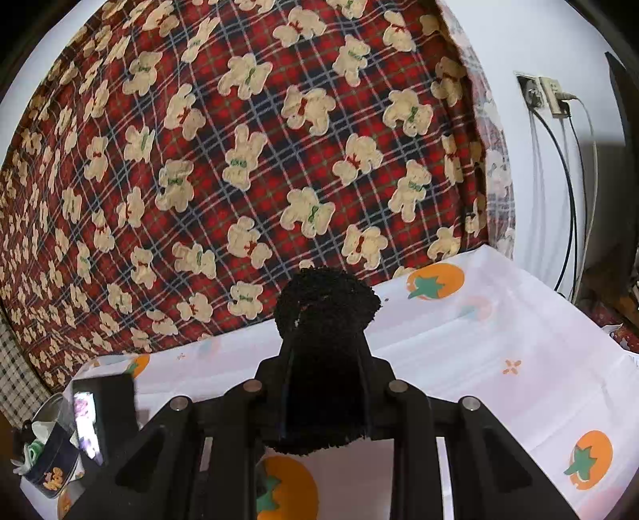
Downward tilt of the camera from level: 20°
